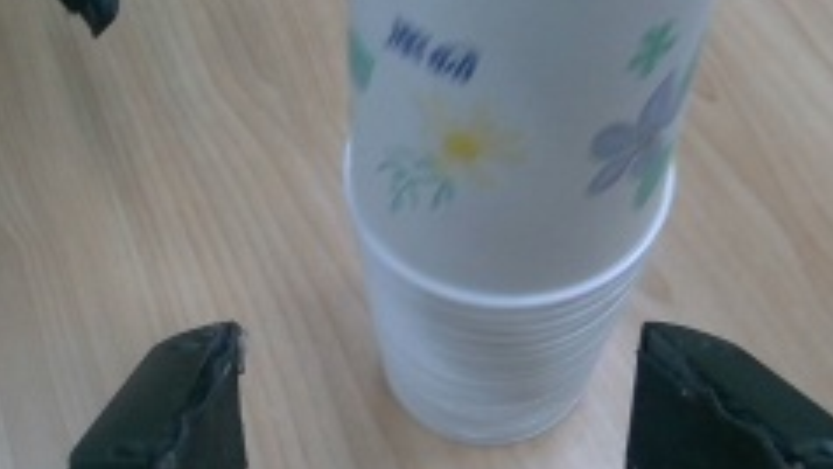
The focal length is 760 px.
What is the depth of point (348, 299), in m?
0.28
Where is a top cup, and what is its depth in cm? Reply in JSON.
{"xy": [530, 19], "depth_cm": 10.1}
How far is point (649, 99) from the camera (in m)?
0.12
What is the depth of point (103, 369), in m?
0.28
